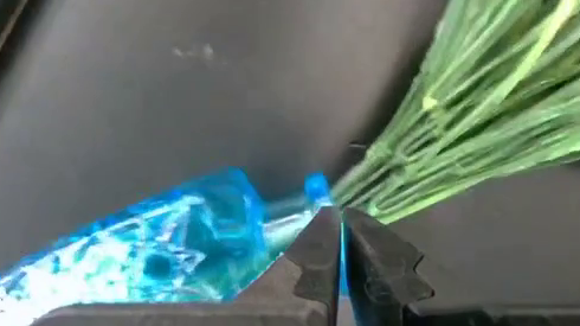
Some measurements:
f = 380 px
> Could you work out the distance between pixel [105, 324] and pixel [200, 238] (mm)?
95 mm
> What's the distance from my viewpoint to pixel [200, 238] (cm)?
12.9 cm
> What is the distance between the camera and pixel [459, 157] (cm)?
14.4 cm
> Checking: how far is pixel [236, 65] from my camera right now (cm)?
17.0 cm
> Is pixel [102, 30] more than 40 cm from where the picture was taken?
no
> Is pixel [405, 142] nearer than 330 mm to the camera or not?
yes
